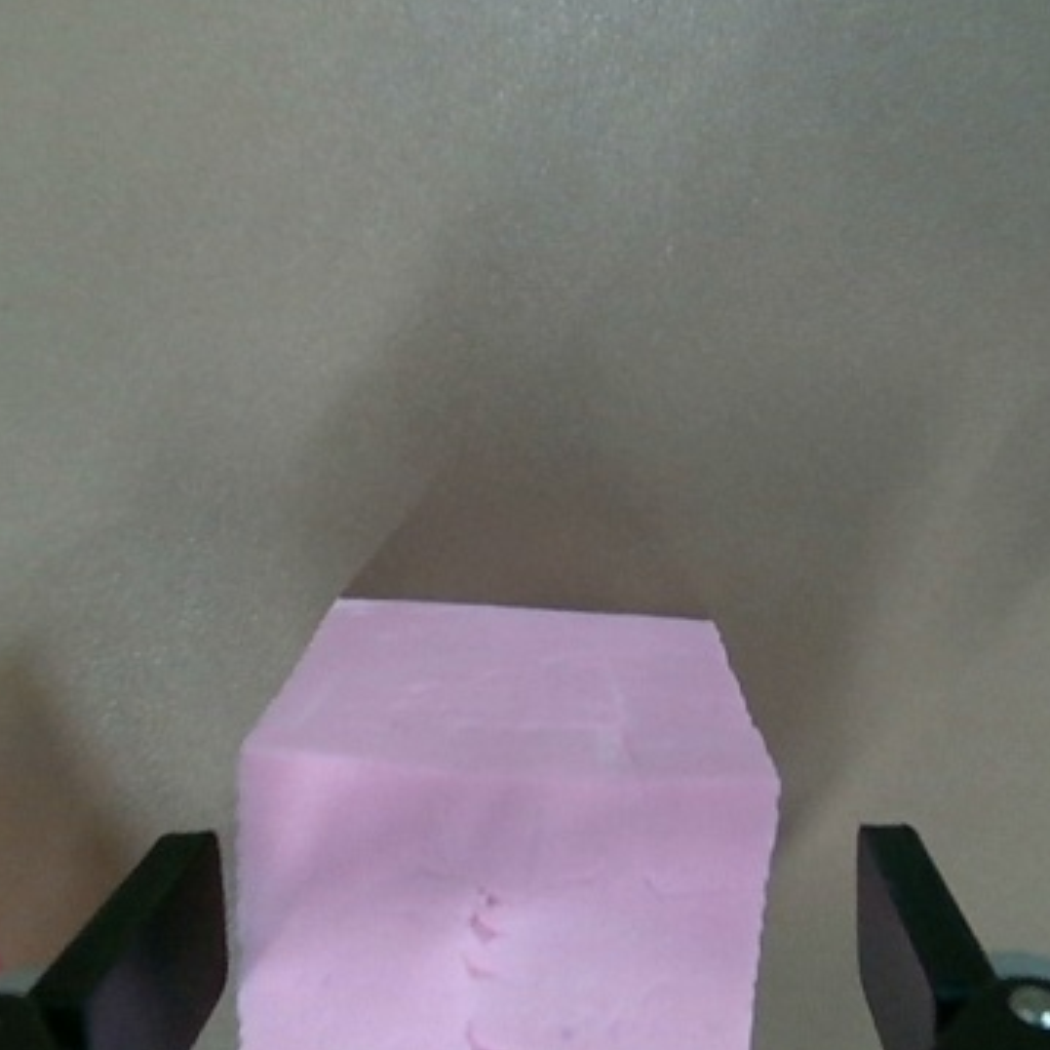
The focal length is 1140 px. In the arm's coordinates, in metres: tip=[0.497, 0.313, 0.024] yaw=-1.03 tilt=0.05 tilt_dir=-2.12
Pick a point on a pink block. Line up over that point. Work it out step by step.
Pink block: at (504, 890)
Going straight down, the gripper lands at: (540, 852)
Gap right in the image ≈ -0.003 m
Gap up in the image ≈ 0.013 m, ignoring height (the point only appears below the landing spot because of the viewpoint)
Image right, in the arm's axes = (cos(yaw), sin(yaw)) = (cos(-1.03), sin(-1.03)) = (0.515, -0.857)
Image up, in the arm's axes = (-sin(yaw), cos(yaw)) = (0.857, 0.515)
Move = gap right × image right + gap up × image up = -0.003 × (0.515, -0.857) + 0.013 × (0.857, 0.515) = (0.010, 0.009) m
New position = tip + move = (0.497, 0.313) + (0.010, 0.009) = (0.507, 0.322) m
Length of the move = √(0.010² + 0.009²) = 0.013 m
Already lined up (within 0.02 m)? 0.013 < 0.02, so yes
